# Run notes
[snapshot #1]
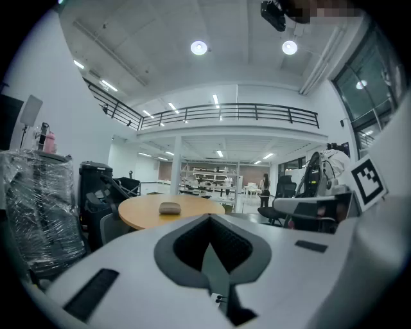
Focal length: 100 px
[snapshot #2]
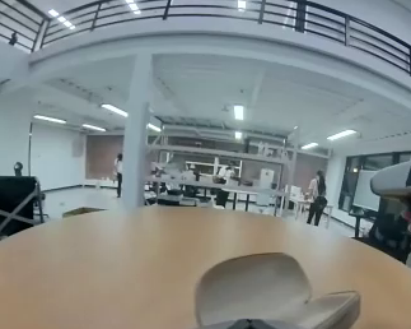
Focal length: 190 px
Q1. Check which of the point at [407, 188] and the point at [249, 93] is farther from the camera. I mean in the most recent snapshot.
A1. The point at [249, 93] is deeper.

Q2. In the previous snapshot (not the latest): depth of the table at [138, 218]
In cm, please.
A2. 50 centimetres.

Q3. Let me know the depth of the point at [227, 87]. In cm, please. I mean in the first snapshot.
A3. 417 centimetres, roughly.

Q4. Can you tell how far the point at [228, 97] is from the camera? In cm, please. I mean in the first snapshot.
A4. It's roughly 480 centimetres from the lens.

